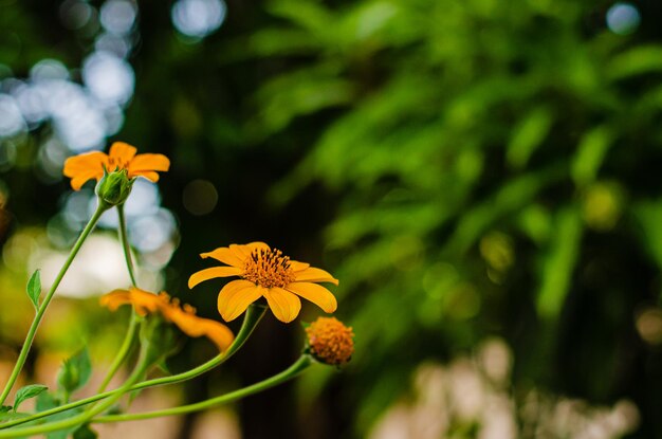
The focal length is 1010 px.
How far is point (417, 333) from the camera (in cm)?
138.2
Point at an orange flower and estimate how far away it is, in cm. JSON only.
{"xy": [265, 281], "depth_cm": 31.7}
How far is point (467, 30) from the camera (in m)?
1.115
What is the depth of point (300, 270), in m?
0.311
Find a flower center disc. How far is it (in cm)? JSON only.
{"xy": [269, 269], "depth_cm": 32.8}
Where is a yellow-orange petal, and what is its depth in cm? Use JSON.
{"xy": [200, 327], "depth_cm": 26.9}
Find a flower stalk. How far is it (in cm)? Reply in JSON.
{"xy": [219, 399], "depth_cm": 28.8}
